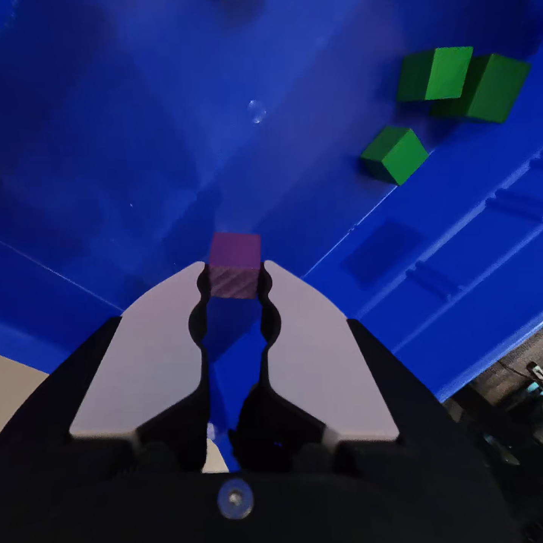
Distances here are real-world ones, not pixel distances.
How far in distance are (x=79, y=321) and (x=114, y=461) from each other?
0.374ft

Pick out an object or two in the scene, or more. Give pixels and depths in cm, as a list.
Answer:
- blue box [69,118]: 12.7 cm
- purple cube [234,266]: 11.8 cm

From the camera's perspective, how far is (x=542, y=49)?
0.610 ft

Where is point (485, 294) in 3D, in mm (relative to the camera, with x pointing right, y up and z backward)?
(85, -10, -137)

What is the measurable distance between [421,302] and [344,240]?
65 millimetres

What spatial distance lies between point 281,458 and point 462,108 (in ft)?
0.618

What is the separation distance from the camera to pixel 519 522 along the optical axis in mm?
1203

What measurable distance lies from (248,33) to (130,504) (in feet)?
0.555

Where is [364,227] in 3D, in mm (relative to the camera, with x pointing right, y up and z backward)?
(54, 26, -196)

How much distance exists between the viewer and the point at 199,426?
0.071m

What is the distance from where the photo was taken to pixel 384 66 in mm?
165

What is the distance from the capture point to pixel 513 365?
1.852 metres

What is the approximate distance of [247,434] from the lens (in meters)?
0.158

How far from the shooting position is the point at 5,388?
0.558 feet

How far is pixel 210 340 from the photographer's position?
204mm
